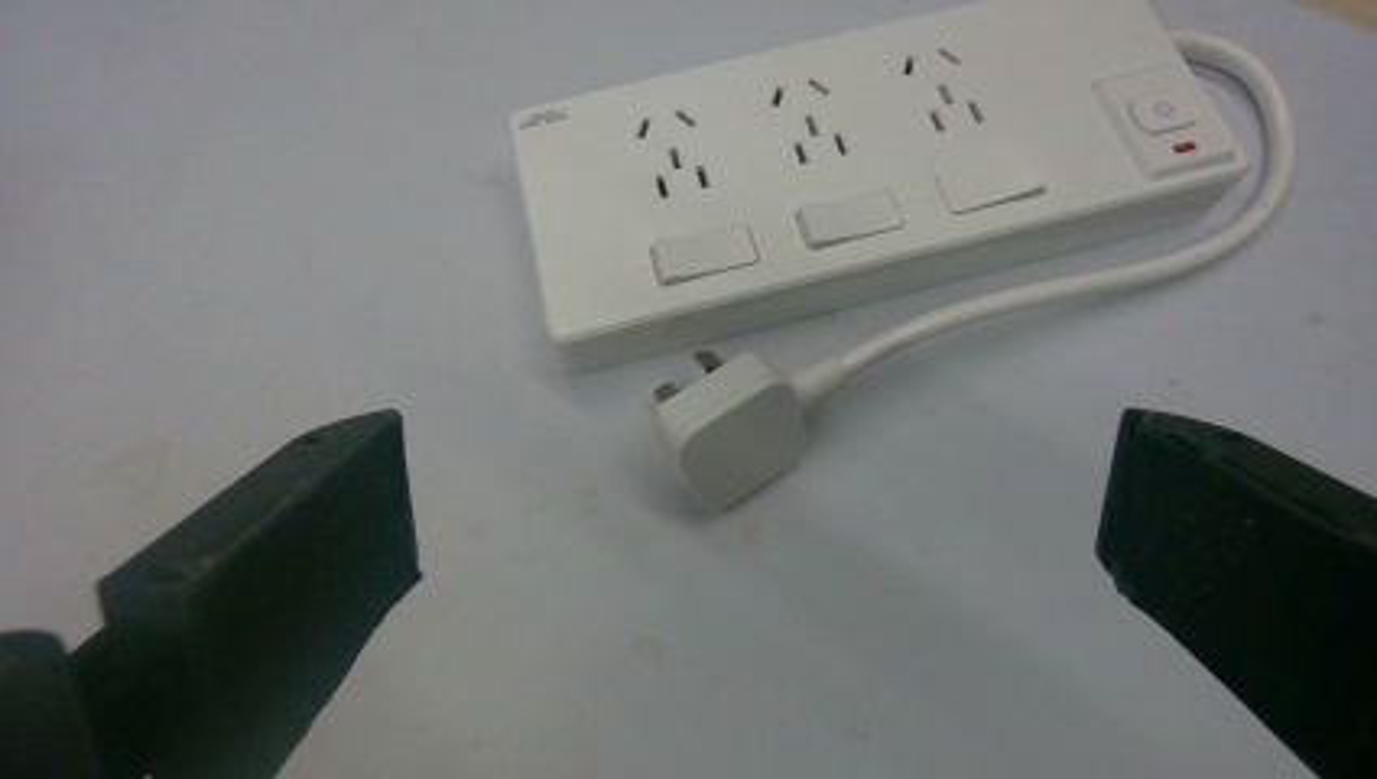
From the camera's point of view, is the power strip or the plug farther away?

The power strip

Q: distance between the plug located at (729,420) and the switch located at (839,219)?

7.2 centimeters

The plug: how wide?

3.5 centimeters

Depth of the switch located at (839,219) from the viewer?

20.6 centimeters

